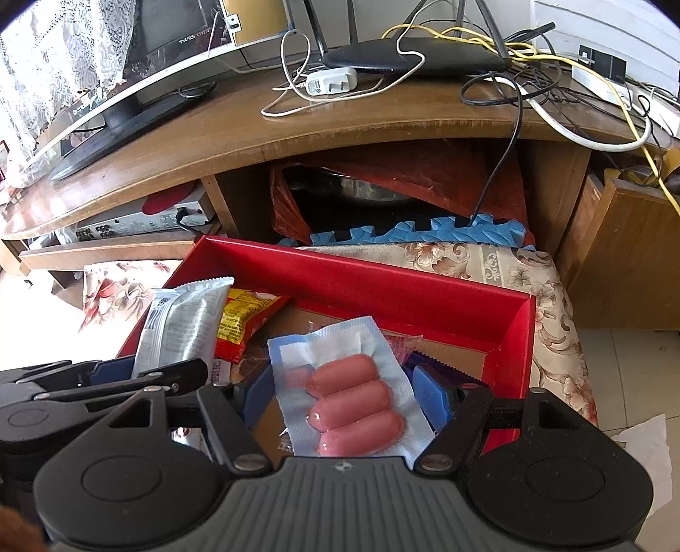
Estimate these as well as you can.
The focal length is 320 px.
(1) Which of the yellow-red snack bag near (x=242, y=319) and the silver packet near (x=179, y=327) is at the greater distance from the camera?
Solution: yellow-red snack bag
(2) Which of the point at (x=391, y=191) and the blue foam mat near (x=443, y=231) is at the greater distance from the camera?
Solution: point at (x=391, y=191)
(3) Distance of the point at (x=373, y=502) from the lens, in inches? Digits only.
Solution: 1.8
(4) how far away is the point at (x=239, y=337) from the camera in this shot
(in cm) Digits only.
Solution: 22.9
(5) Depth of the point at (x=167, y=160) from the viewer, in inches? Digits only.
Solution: 10.9
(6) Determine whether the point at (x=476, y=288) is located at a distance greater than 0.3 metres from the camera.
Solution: No.
